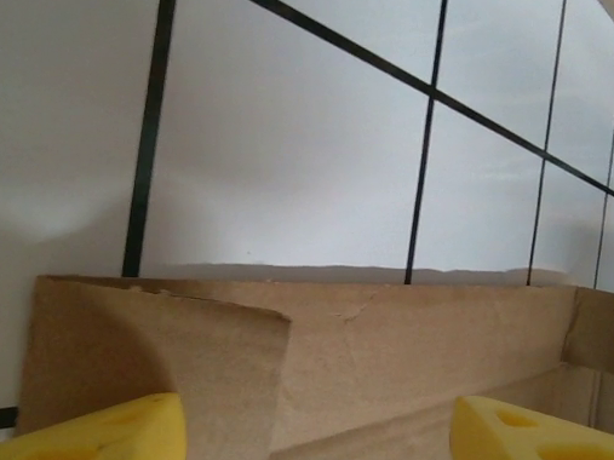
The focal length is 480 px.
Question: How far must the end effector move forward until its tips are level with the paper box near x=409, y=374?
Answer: 2.6 in

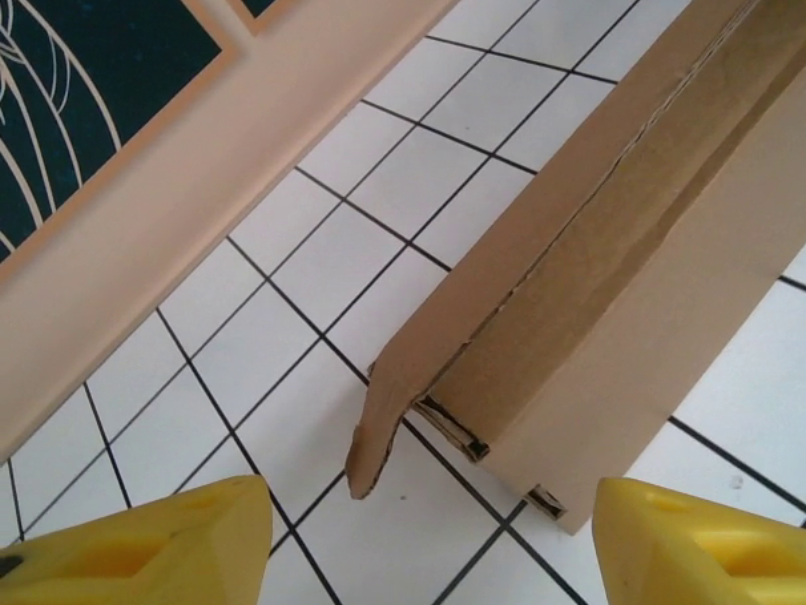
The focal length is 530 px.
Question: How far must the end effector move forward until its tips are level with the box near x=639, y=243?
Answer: 3.1 in

